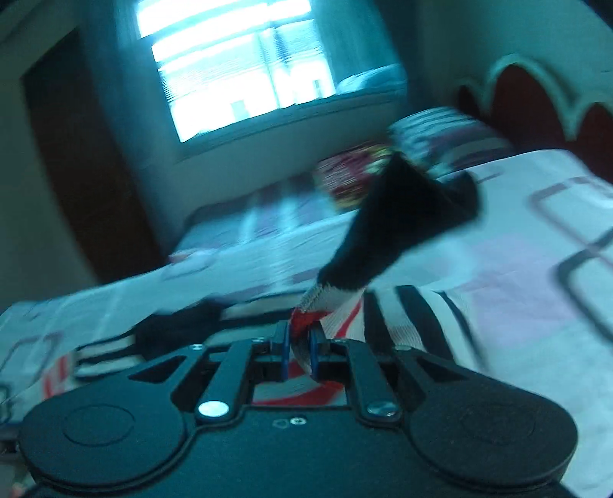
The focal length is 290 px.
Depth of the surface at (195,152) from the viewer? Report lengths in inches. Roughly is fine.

approximately 67 in

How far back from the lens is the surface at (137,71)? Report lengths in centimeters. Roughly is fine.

approximately 131 cm

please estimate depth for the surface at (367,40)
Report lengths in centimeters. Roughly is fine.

approximately 189 cm

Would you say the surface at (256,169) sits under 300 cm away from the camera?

yes

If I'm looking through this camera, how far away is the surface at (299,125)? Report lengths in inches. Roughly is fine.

approximately 67 in

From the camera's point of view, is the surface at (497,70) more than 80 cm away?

yes

